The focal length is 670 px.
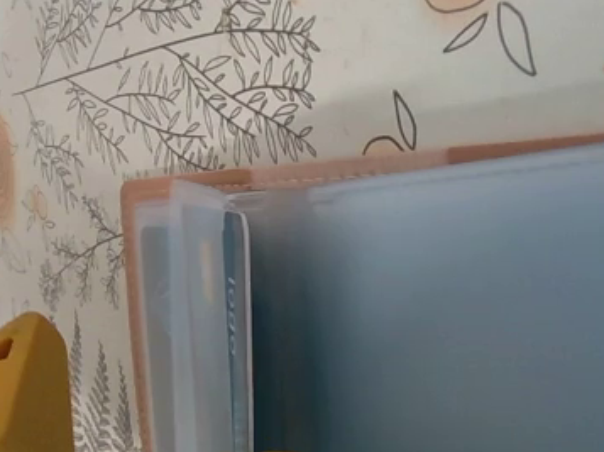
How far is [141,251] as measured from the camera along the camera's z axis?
16.3cm

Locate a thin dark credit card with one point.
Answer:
(239,327)

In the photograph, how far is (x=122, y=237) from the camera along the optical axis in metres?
0.18

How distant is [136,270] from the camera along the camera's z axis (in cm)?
16.6

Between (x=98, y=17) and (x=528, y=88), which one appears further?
(x=98, y=17)

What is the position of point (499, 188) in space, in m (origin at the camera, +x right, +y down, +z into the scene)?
(0.024, -0.005, 0.085)

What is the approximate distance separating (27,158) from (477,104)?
180 millimetres

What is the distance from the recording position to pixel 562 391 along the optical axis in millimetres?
81

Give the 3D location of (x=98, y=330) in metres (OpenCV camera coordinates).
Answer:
(-0.062, 0.032, 0.197)

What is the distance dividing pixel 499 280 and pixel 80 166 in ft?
0.47

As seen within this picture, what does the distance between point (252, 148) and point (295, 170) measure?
0.01 meters

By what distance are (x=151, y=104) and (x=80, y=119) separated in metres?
0.04

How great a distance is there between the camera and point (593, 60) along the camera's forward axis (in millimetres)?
82

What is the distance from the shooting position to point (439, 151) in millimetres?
99

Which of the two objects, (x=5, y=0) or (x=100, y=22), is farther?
(x=5, y=0)

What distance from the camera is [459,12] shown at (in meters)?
0.09

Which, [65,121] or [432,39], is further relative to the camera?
[65,121]

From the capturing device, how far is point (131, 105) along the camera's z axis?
0.548 feet
